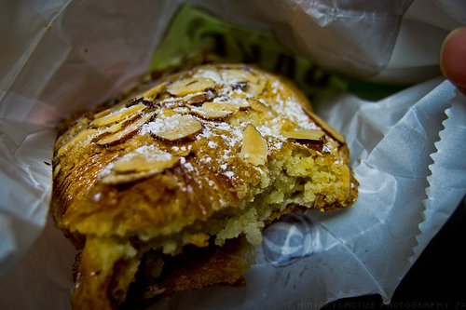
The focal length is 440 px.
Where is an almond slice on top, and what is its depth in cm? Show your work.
Pixel: (138, 165)
Edge pixels: (101, 176), (178, 156)
Size in pixels = √((178 - 101)² + (176 - 156)²) = 80 px
Actual size ≈ 2.2 cm
Depth = focal length × actual size / size in pixels = 440 × 2.2 / 80 = 12.1 cm
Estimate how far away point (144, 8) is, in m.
0.179
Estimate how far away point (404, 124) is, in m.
0.157
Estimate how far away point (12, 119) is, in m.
0.148
